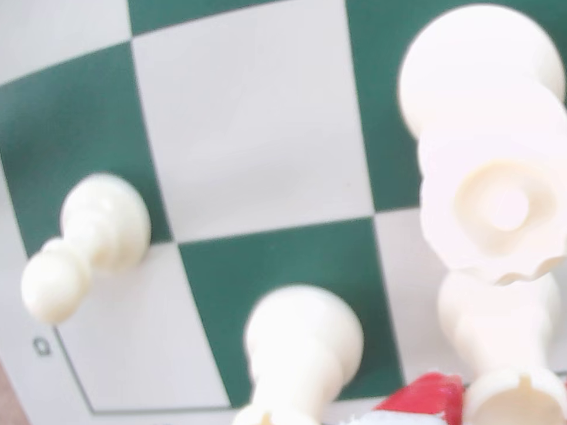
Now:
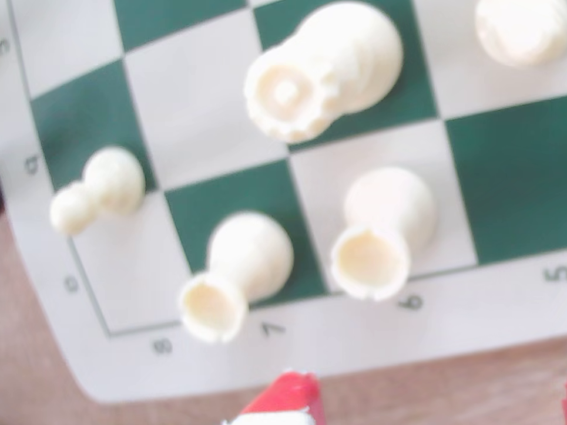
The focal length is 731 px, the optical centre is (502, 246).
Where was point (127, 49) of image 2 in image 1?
[138, 31]
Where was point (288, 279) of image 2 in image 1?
[357, 372]
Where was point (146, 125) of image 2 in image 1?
[156, 145]
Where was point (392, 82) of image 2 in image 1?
hidden
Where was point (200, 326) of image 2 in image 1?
out of view
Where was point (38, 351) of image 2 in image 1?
out of view
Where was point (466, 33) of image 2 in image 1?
out of view
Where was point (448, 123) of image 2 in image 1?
out of view
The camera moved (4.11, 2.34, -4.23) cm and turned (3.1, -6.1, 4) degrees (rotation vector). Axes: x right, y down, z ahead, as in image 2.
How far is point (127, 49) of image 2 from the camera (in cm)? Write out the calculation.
Match in image 1: (138, 31)
Lens distortion: too large to triangulate
Estimated depth: about 14.9 cm
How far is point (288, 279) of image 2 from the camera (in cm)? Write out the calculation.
Match in image 1: (357, 372)
Lens distortion: too large to triangulate
Estimated depth: about 17.3 cm
